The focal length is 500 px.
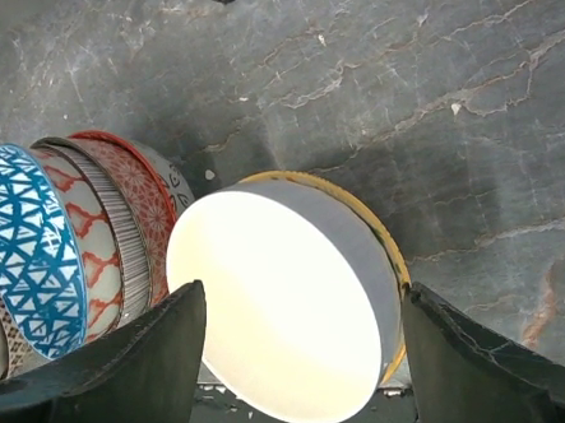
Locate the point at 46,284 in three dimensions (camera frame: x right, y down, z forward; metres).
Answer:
(-0.137, 0.043, 0.294)

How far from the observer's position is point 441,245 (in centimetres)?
25.7

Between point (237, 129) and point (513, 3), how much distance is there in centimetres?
16.1

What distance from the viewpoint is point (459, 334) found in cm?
10.0

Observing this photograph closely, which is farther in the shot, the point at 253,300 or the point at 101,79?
the point at 101,79

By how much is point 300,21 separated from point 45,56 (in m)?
0.212

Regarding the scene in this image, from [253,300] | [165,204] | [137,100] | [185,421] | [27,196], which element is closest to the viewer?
[185,421]

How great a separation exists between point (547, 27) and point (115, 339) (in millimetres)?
213

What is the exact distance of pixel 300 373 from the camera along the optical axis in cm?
22.1

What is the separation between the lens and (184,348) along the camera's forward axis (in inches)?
4.84

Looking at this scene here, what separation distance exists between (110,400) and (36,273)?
0.811 feet

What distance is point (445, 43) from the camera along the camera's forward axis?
0.235 metres

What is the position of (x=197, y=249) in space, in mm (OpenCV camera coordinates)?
(-39, 17, 229)

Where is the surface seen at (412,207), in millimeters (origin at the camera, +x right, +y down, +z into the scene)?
(69, -2, 261)

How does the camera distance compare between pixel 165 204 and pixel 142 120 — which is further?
pixel 142 120

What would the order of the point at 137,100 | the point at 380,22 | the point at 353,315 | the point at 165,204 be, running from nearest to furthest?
1. the point at 353,315
2. the point at 380,22
3. the point at 165,204
4. the point at 137,100

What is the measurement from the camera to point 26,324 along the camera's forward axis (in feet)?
0.936

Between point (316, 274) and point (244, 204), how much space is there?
0.041 m

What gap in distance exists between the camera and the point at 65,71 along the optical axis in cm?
37.1

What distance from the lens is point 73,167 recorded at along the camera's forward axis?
24.9cm

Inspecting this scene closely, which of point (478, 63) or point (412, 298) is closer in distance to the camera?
point (412, 298)

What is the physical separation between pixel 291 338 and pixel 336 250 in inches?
2.17

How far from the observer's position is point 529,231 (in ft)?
0.764
